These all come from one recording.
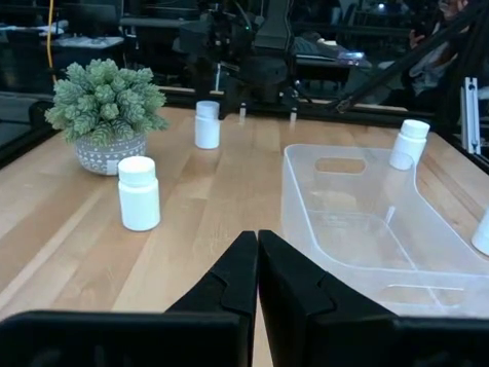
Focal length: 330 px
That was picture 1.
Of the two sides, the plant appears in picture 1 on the left.
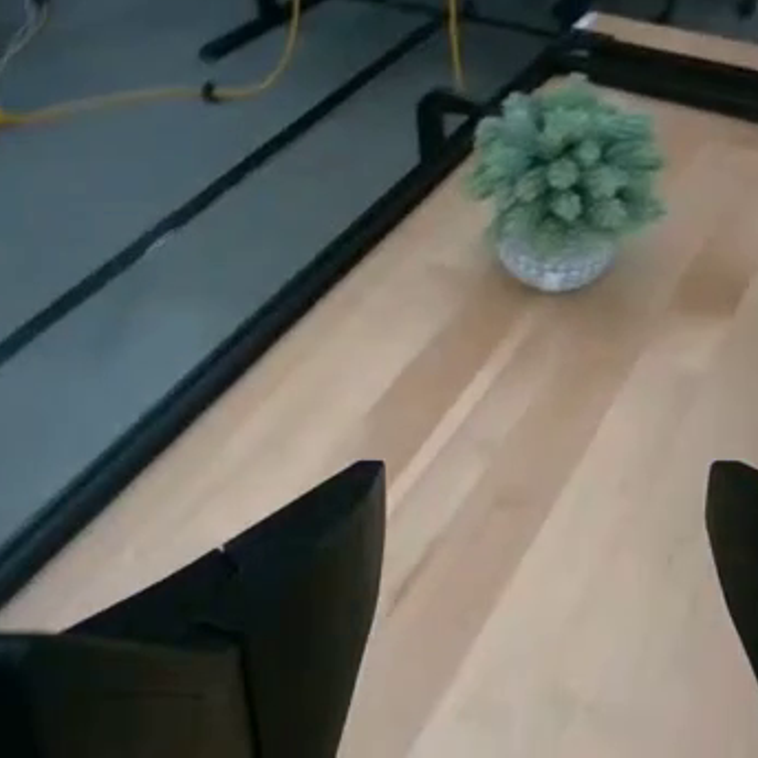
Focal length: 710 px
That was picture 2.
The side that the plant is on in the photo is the right.
